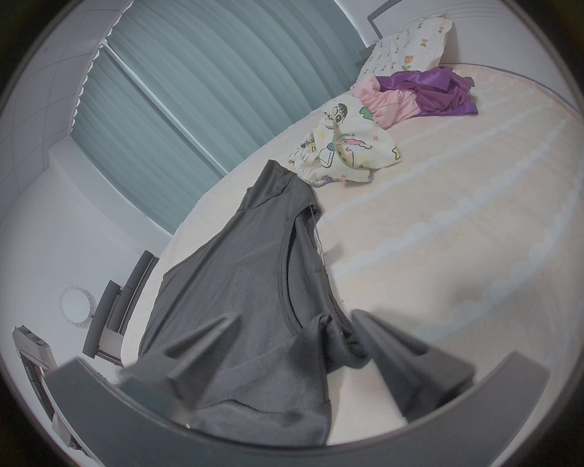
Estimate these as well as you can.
the point at (x=184, y=238) distance from the point at (x=333, y=167) (centimeters): 78.1
the point at (x=373, y=169) camera range (centimeters): 20.0
the point at (x=245, y=328) depth (from camera) (centimeters): 15.9
extra camera distance the point at (x=187, y=151) compared to the point at (x=347, y=188) (centimeters): 114.4
measured depth of the point at (x=333, y=167) (centimeters): 17.5
the point at (x=184, y=238) camera distance (centimeters): 69.1
the point at (x=347, y=188) ↔ the point at (x=373, y=169) distance (centimeters): 4.8
range to the point at (x=195, y=100) (centimeters): 102.0
